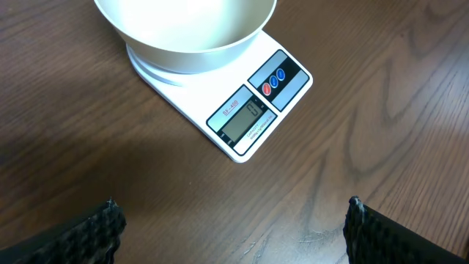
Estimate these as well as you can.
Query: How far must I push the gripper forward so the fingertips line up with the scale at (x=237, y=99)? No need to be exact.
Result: 0.19 m or so.
